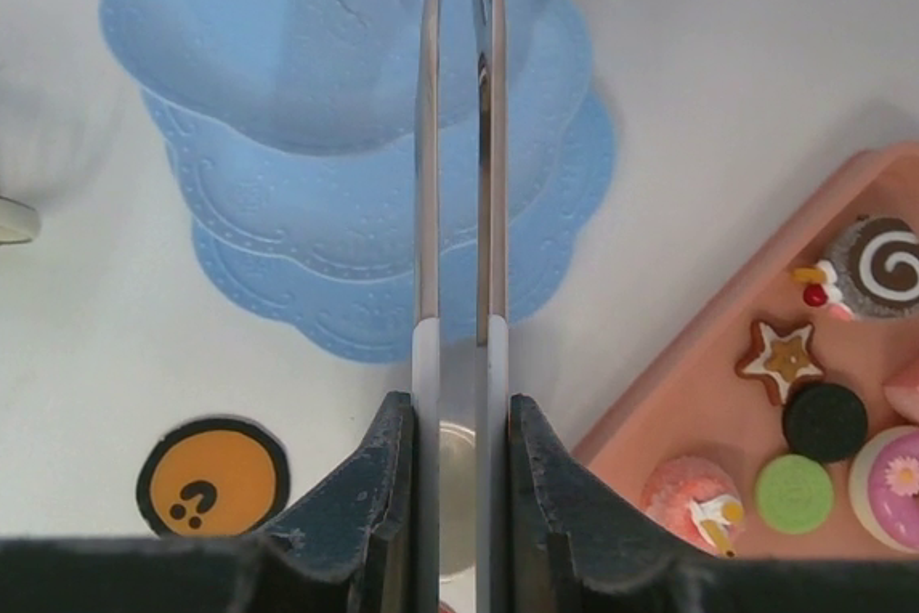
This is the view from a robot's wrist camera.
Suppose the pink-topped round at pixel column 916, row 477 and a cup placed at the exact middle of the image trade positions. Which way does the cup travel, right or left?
right

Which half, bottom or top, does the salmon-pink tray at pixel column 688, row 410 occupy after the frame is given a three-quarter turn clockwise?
top

